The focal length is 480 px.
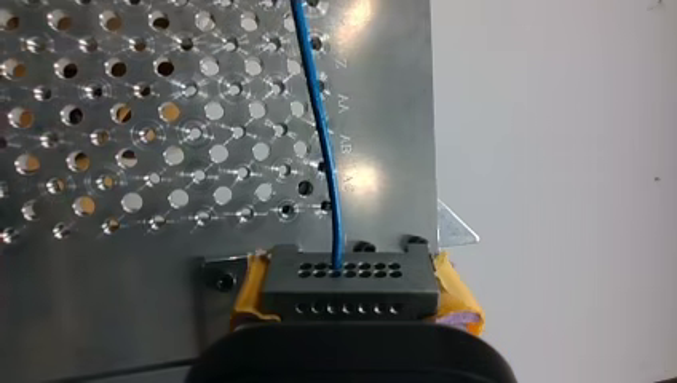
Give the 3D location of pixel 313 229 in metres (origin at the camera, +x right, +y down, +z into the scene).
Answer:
(-0.014, 0.012, 0.243)

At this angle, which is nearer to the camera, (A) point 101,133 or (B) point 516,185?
(A) point 101,133

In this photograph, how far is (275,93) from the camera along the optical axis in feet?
0.76

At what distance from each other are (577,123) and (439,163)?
99 mm

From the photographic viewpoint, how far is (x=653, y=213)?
33.2 centimetres

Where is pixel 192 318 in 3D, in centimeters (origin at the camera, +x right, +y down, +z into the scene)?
(-7.1, 5.5, 23.2)

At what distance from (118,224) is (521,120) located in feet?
0.76

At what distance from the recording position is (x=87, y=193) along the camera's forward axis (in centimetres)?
21.5

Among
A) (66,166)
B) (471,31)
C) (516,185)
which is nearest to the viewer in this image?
(66,166)

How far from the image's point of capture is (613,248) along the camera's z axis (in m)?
0.33

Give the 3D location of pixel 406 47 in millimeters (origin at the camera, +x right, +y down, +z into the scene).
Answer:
(34, -81, 246)

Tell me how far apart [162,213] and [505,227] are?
20.1cm

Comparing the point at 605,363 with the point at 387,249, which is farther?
the point at 605,363

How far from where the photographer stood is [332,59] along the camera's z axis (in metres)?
0.24

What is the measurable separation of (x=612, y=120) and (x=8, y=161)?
0.34 m

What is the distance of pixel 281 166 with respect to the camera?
0.24 metres

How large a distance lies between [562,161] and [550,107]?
0.117 feet

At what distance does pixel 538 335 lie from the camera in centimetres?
32.3

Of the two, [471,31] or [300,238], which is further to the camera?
[471,31]

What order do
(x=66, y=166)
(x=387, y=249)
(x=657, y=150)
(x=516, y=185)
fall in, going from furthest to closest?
(x=657, y=150)
(x=516, y=185)
(x=387, y=249)
(x=66, y=166)

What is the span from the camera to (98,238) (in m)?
0.22

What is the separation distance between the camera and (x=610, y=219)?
323 mm

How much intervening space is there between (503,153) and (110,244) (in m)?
0.22
